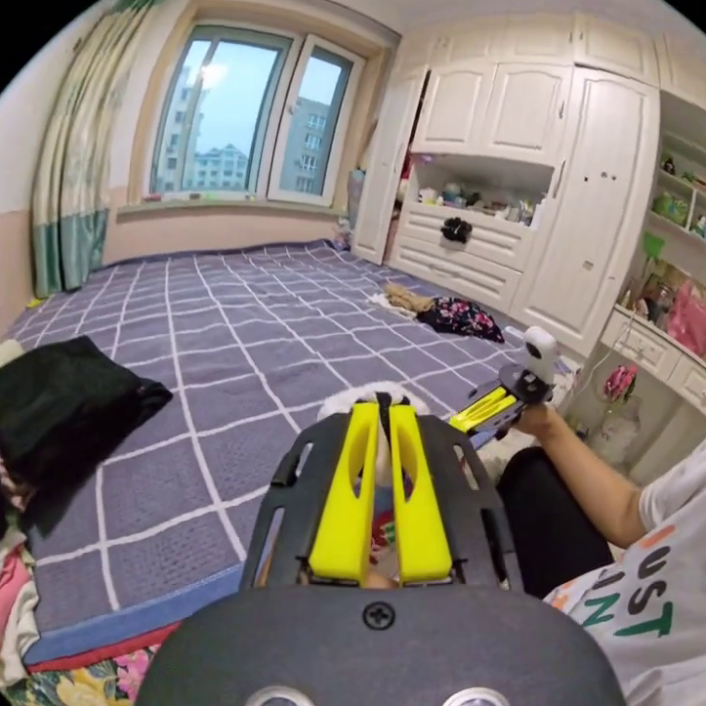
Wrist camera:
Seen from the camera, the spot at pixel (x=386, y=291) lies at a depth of 46.5 inches.
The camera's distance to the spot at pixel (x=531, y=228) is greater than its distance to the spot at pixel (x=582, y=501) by 30.8 inches.
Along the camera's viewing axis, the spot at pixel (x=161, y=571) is 7.5 inches out.
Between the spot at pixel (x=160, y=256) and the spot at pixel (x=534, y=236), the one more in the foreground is the spot at pixel (x=534, y=236).
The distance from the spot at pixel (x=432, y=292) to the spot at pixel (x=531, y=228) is 24.7 inches.
